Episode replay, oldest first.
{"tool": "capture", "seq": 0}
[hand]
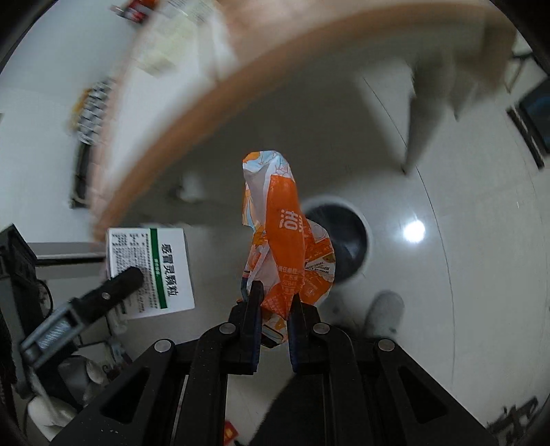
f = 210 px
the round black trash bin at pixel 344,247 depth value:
21.0 inches
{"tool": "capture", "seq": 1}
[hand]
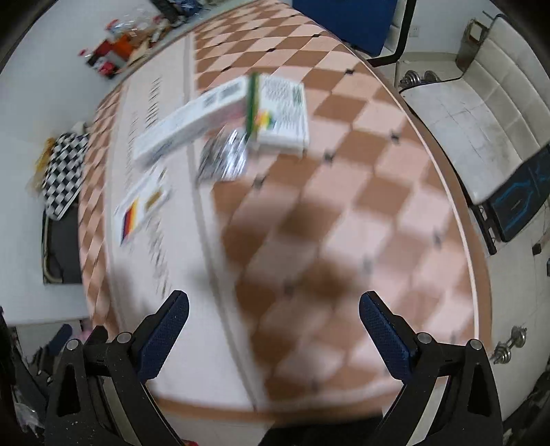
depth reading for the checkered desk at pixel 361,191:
8.0 inches
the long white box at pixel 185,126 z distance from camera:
9.9 inches
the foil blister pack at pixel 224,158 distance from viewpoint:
9.9 inches
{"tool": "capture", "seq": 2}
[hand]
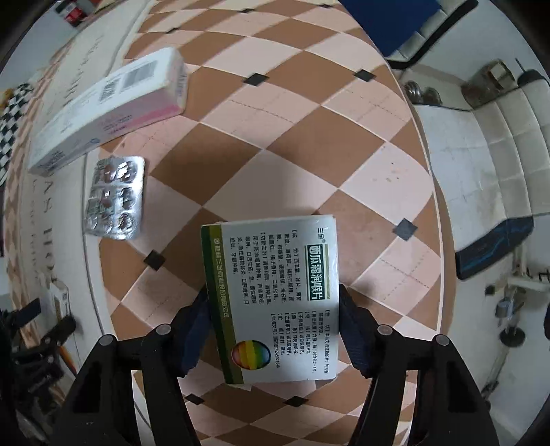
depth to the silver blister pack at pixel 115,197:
4.9 inches
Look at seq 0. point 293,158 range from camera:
31.6 inches
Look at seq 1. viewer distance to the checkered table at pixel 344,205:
8.2 inches
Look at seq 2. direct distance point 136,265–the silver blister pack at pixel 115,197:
2.1 inches
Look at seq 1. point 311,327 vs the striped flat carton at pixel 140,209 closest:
Point 311,327
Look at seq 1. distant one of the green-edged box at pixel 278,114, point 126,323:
Point 126,323
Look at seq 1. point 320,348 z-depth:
7.7 inches
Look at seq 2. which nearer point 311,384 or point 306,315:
Point 306,315
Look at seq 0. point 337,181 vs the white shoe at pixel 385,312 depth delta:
5.2 inches
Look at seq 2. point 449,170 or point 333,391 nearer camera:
Point 333,391
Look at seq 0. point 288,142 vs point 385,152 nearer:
Point 385,152
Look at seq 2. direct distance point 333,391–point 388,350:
3.8 inches
